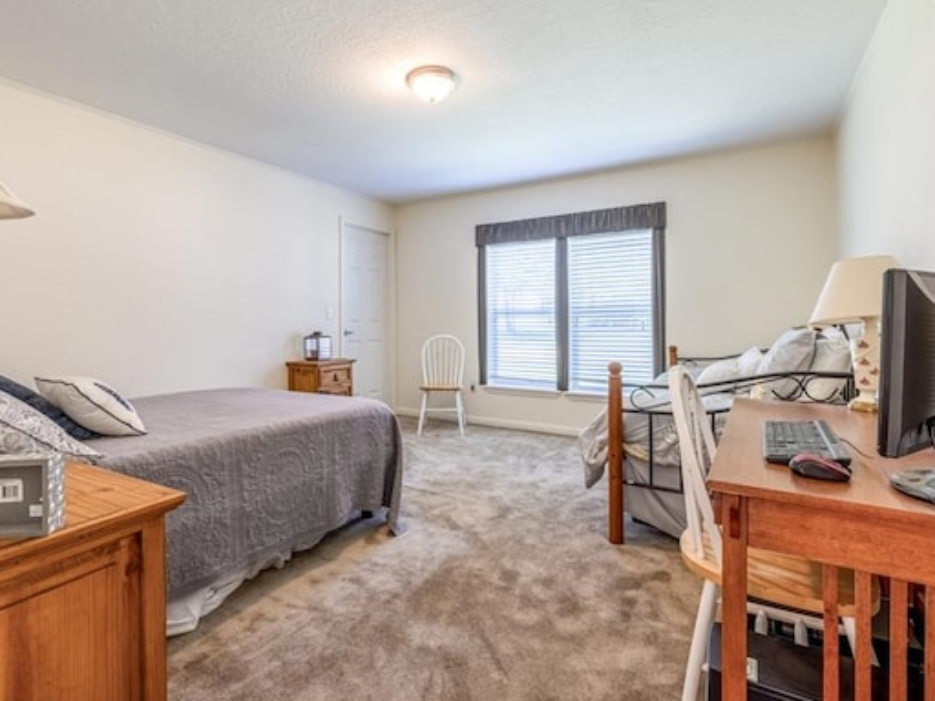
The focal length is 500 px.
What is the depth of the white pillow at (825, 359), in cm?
235.0
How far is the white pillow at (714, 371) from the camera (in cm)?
306.2
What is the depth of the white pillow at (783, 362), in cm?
245.7
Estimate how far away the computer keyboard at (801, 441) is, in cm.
116.4
